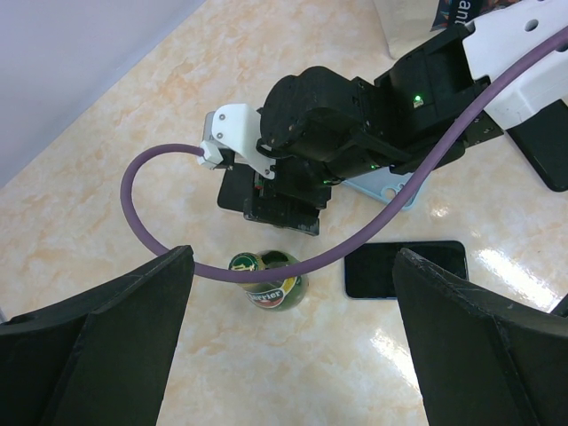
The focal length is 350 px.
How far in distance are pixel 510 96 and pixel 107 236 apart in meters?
0.526

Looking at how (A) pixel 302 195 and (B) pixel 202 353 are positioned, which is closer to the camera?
(A) pixel 302 195

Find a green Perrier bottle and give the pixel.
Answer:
(273, 286)

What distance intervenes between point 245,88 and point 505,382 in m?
0.545

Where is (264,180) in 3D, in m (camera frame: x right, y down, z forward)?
(-0.024, -0.033, 0.346)

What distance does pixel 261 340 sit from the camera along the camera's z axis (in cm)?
44.2

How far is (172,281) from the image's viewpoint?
0.416 feet

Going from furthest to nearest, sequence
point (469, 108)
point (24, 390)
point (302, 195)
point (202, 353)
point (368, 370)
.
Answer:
1. point (202, 353)
2. point (368, 370)
3. point (302, 195)
4. point (469, 108)
5. point (24, 390)

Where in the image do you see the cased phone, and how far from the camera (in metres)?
(235, 191), 0.493 metres

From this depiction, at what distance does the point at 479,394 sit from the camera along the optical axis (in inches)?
3.14

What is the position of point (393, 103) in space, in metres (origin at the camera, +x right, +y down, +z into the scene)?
(0.082, -0.086, 0.269)

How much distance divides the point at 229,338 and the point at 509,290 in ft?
1.147

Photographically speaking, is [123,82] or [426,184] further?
[123,82]

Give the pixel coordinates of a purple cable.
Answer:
(139, 227)

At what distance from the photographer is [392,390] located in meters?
0.401

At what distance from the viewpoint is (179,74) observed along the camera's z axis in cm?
58.0

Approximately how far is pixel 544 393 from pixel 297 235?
0.412 meters

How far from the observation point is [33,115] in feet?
1.824

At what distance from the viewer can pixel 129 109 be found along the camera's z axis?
22.81 inches

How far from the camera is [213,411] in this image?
0.429 metres
